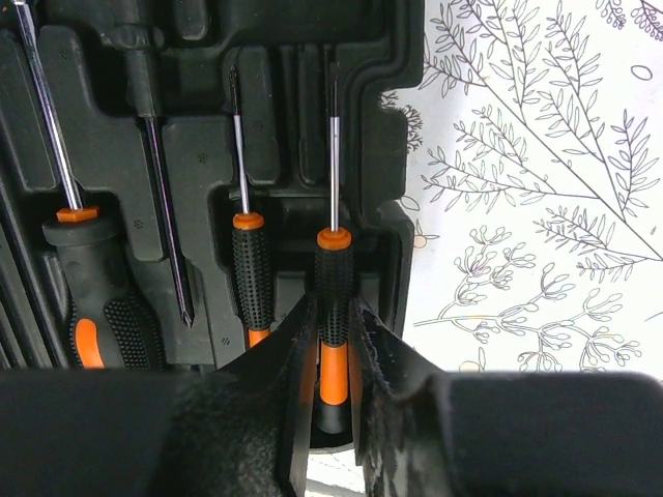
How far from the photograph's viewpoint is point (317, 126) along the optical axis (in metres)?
0.128

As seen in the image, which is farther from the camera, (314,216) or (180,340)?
(180,340)

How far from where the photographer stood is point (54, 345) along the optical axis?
0.164 meters

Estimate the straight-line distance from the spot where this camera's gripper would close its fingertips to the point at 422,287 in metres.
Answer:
0.046

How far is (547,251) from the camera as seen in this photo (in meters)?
0.165

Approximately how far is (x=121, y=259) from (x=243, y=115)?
0.076 meters

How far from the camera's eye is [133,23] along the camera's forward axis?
0.118 meters

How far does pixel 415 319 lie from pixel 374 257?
1.99 inches

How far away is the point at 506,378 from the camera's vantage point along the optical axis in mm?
33

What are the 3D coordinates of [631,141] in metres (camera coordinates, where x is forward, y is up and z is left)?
(0.146, 0.041, -0.108)

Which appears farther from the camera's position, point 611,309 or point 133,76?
point 611,309

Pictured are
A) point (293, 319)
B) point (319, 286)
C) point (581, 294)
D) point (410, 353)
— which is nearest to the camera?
point (410, 353)

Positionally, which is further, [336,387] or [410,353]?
[336,387]

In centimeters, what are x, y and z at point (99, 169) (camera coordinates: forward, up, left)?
(13.9, 2.9, 8.1)

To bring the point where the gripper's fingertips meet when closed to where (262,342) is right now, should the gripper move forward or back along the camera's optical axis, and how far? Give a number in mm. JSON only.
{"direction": "back", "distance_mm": 52}

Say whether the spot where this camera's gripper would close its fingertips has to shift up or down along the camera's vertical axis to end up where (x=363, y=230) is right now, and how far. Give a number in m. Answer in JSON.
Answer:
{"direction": "up", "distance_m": 0.026}

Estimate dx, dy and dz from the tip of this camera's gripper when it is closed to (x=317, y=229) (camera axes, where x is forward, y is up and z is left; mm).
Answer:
(3, 27, 6)

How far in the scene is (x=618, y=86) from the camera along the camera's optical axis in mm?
139

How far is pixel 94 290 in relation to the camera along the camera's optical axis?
15.1cm

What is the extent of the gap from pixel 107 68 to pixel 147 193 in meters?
0.041

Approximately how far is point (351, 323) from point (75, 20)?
0.130 meters

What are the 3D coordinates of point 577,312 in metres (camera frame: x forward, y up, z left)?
(0.175, -0.026, -0.105)

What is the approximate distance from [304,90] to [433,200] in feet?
0.219

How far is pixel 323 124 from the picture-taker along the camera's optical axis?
0.422 ft

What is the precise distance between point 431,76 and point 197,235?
10.1 cm

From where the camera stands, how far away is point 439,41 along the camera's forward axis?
13.8 cm

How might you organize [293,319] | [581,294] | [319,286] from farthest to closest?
1. [581,294]
2. [319,286]
3. [293,319]
